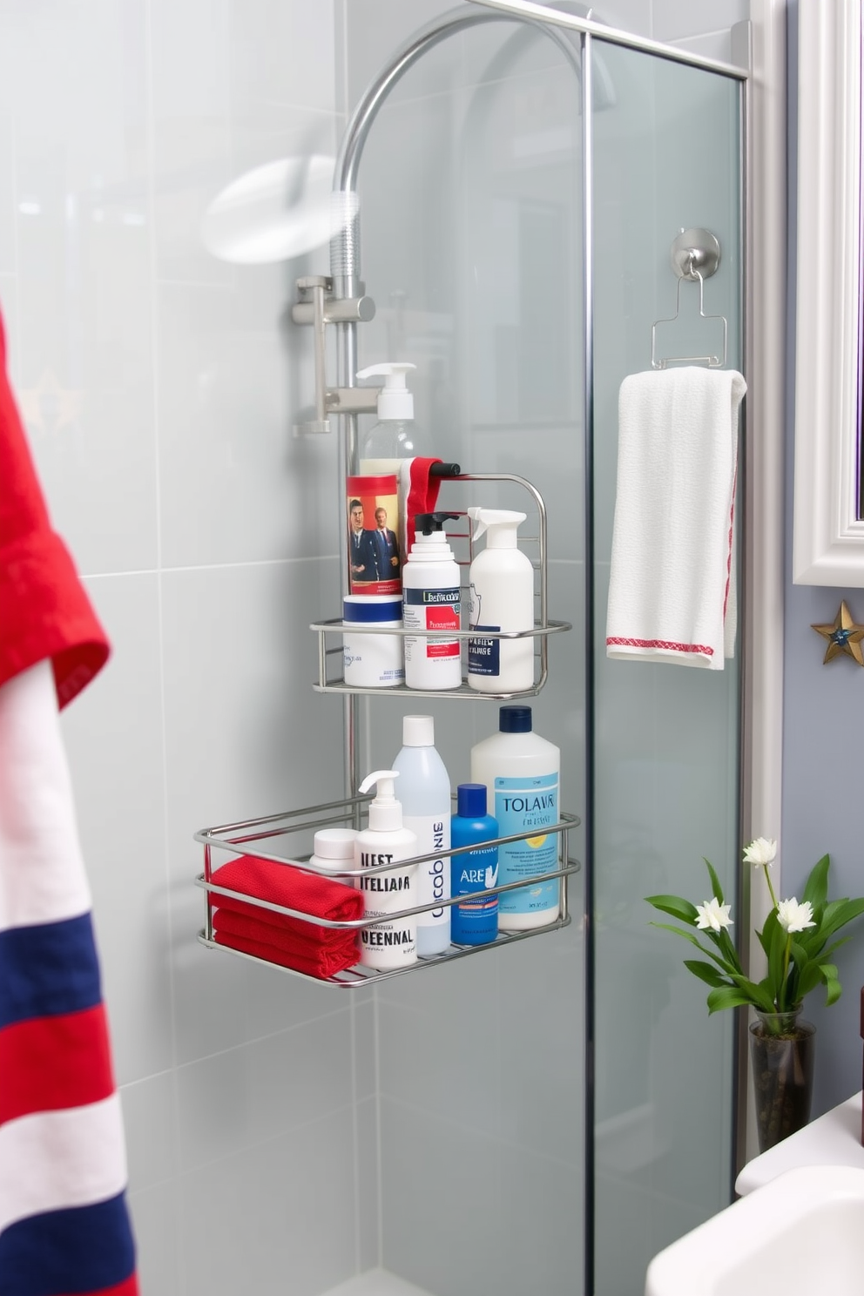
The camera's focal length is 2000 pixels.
Operator: Distance between the blue shampoo bottle located at 473,868 and the chrome shower caddy located at 356,817 please
Round it.
Robot: About 33 cm.
Operator: What's the z-distance of the white bottle with blue cap located at 523,810 from the camera? Round it.
Robot: About 188 cm.
Operator: Judge whether the red folded towel located at 287,895 lies more than 100 cm away from the camera. (Y/N)
Robot: Y.
Operator: Depth check: which is nearer the camera, the blue shampoo bottle located at 473,868 or the chrome shower caddy located at 356,817?
Robot: The blue shampoo bottle.
